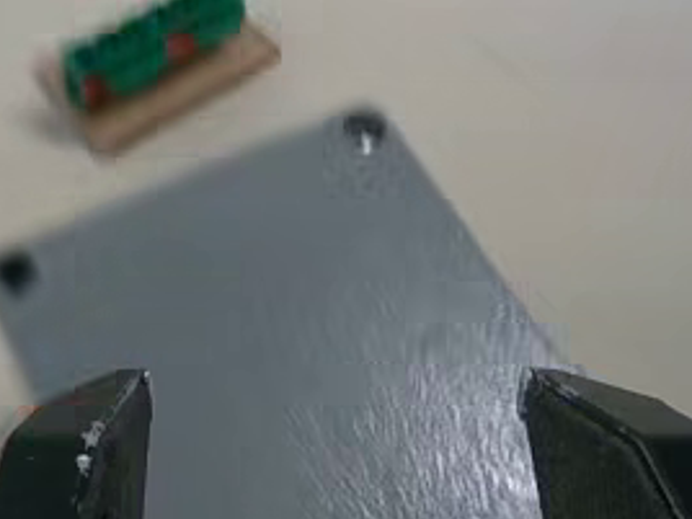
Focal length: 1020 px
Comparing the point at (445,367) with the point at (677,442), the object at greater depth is the point at (445,367).
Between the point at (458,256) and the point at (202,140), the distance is 4 inches.
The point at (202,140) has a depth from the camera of 10 inches.
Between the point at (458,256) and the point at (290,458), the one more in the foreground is the point at (290,458).
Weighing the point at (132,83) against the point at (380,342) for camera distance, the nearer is the point at (380,342).
